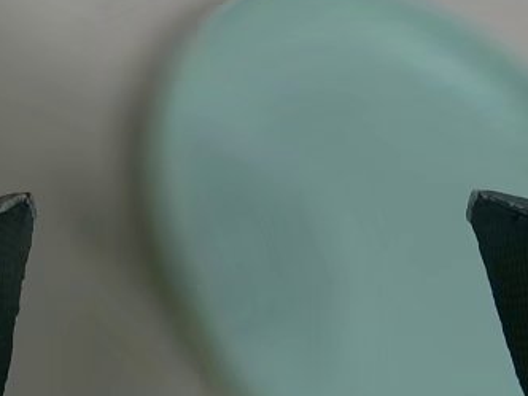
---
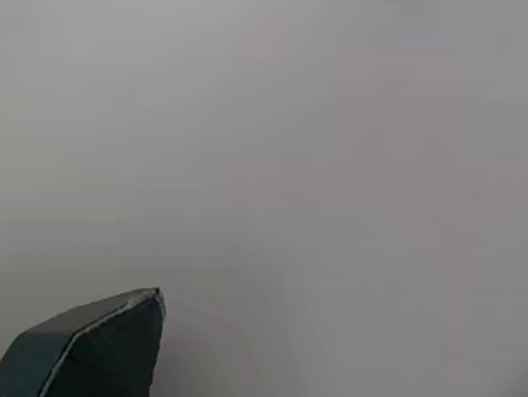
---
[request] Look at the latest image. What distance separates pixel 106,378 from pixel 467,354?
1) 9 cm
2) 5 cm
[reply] 2) 5 cm
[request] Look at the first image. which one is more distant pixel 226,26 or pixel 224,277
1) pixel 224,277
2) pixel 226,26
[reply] 2) pixel 226,26
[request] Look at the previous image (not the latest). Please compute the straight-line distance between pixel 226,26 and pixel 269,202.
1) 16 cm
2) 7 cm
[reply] 2) 7 cm
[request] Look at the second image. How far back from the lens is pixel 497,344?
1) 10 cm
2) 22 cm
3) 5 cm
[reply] 1) 10 cm
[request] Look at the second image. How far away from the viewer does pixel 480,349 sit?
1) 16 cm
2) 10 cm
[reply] 2) 10 cm
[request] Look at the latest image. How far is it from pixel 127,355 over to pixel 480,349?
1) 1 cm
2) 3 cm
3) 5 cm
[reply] 3) 5 cm
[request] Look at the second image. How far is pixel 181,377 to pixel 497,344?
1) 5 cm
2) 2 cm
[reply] 1) 5 cm
